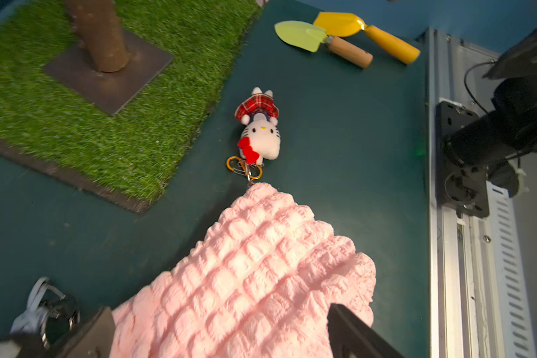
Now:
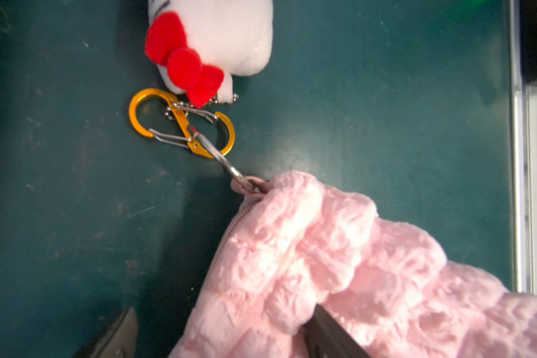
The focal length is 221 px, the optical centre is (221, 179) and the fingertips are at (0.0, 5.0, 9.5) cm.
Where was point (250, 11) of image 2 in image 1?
[271, 140]
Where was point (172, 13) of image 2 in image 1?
[247, 137]
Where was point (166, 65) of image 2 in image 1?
[242, 149]
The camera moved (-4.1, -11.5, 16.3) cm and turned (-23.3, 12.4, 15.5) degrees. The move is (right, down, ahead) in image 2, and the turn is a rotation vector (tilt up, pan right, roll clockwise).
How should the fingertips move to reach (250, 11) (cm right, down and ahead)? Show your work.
Same point in image 1: (271, 140)
Lens distortion: small
Corrected for the turn = (271, 140) rotated by (23.3, -12.4, -15.5) degrees = (199, 29)
Parallax in x = 199 - 250 = -51 px
Pixels from centre = 199 - 221 = -22 px
Depth = (focal length * move right - pixels from centre * move ahead) / parallax = (221 * (-4.1) - (-22) * 16.3) / (-51) = (-906.1 - (-358.6)) / (-51) = -547.5 / (-51) = 10.7 cm
Right of the camera ≈ 1.4 cm
Down from the camera ≈ -7.6 cm
Offset = (right, down, depth) - fingertips = (1.4, -7.6, 10.7) - (0.0, 5.0, 9.5) = (1.4, -12.6, 1.2) cm
Between the fingers? no
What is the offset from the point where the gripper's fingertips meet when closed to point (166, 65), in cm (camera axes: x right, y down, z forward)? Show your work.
Same point in image 1: (242, 149)
Lens distortion: small, but non-square pixels can throw off triangulation
Estimated depth ≈ 9.6 cm
Right of the camera ≈ -2.4 cm
Down from the camera ≈ -4.6 cm
Offset = (right, down, depth) - fingertips = (-2.4, -4.6, 9.6) - (0.0, 5.0, 9.5) = (-2.4, -9.6, 0.1) cm
Between the fingers? no
